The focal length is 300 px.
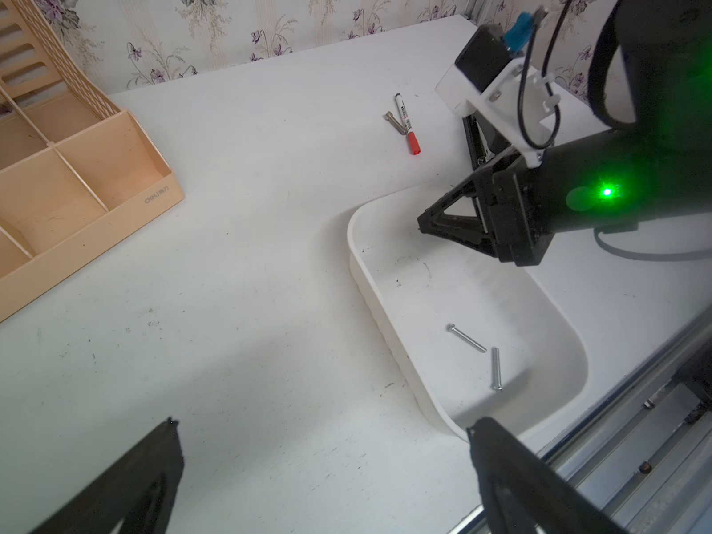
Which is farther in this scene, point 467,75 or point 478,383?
point 478,383

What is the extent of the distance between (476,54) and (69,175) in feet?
1.338

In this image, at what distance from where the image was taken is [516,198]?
0.228 metres

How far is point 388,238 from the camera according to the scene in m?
0.397

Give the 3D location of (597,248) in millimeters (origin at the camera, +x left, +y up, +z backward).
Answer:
(-327, 24, -439)

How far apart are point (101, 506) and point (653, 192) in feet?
0.893

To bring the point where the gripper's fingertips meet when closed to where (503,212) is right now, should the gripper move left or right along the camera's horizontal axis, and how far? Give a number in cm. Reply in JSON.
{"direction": "right", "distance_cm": 11.9}

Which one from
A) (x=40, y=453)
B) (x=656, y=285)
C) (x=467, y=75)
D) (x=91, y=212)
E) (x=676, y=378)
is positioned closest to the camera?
(x=467, y=75)

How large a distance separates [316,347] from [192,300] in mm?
149

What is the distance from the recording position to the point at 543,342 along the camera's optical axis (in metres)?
0.322

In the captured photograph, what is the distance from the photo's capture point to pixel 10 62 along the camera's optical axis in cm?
38.4

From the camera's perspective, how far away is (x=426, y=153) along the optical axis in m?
0.485

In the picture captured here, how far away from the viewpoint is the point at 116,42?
0.445m

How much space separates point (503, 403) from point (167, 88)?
2.131 feet

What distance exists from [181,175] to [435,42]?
0.594 meters

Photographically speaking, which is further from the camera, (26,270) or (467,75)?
(26,270)

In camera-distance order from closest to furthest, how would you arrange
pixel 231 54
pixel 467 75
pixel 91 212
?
pixel 467 75 → pixel 91 212 → pixel 231 54

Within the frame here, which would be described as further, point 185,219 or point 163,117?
point 163,117

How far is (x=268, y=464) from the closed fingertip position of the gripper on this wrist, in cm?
21.6

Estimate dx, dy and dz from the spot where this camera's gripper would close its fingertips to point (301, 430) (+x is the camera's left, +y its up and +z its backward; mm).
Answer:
(44, -95, -185)

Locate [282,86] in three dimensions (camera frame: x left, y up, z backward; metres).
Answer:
(0.135, 0.306, -0.526)

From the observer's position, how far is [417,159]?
477 millimetres

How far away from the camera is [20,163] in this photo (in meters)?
0.261

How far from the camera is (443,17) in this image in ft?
2.446

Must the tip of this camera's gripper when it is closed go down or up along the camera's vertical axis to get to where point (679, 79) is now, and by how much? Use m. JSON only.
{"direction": "up", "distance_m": 0.135}

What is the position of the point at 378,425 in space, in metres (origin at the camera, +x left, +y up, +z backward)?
(-0.020, -0.143, -0.293)

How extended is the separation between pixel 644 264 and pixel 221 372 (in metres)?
0.549
